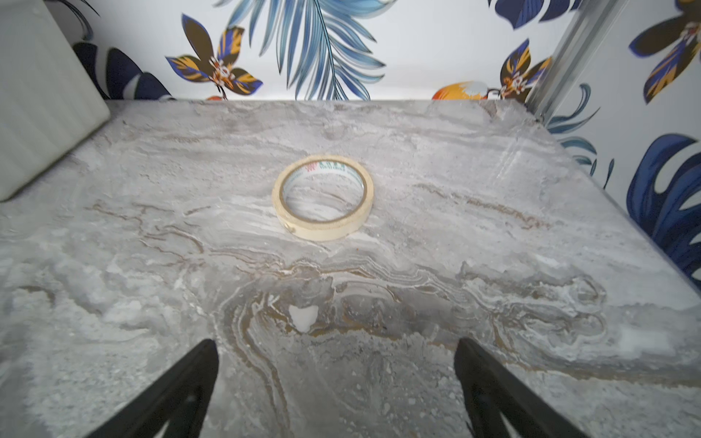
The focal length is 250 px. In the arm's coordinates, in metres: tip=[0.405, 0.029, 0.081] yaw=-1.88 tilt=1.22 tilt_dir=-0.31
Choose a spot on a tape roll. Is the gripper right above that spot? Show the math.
Tape roll: pixel (312, 230)
Going straight down, the gripper lands at: (339, 393)
Gap right in the picture ≈ -0.024 m
Gap up in the picture ≈ 0.106 m
Picture right, in the arm's axes = (cos(yaw), sin(yaw)) = (cos(-1.88), sin(-1.88)) = (-0.304, -0.953)
Picture up, in the arm's axes = (-sin(yaw), cos(yaw)) = (0.953, -0.304)
Move = gap right × picture right + gap up × picture up = -0.024 × (-0.304, -0.953) + 0.106 × (0.953, -0.304) = (0.108, -0.009) m
Target = tip + move = (0.405, 0.029) + (0.108, -0.009) = (0.513, 0.020) m
Distance to move = √(0.108² + (-0.009)²) = 0.108 m
Lined up (within 0.02 m)? 0.108 ≥ 0.02, so no
